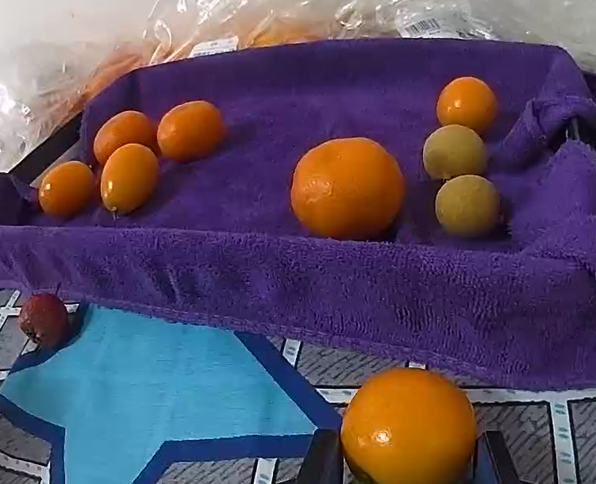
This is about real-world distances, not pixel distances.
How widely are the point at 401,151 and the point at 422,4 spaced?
151 mm

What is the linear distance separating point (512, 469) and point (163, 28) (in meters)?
0.45

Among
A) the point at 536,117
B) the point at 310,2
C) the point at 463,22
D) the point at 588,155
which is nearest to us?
the point at 588,155

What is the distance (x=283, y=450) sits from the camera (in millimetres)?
134

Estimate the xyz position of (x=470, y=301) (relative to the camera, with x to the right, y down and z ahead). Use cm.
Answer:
(4.6, 1.5, 12.5)

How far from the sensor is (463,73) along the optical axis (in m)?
0.27

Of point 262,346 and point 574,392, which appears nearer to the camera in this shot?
point 574,392

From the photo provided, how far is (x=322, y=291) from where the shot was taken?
147 millimetres

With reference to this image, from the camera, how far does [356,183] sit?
17.1 centimetres

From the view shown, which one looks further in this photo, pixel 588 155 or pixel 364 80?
pixel 364 80

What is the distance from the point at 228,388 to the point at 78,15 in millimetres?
537

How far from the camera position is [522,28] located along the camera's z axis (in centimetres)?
29.7

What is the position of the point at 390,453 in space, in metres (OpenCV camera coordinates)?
(0.019, 0.046, 0.098)

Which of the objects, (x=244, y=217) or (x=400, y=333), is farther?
(x=244, y=217)

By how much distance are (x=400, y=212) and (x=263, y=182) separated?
0.08 metres

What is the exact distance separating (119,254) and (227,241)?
0.167 feet

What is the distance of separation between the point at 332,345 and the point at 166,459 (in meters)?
0.07

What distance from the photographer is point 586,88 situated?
21.8 centimetres

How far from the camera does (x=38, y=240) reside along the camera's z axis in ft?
0.66

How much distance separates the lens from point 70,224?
0.27 m

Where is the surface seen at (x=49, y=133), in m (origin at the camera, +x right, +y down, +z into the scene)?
(-0.208, -0.094, 0.362)

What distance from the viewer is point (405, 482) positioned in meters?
0.10

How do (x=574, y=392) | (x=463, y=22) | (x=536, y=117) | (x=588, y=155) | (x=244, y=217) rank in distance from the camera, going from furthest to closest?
(x=463, y=22) > (x=244, y=217) > (x=536, y=117) > (x=588, y=155) > (x=574, y=392)
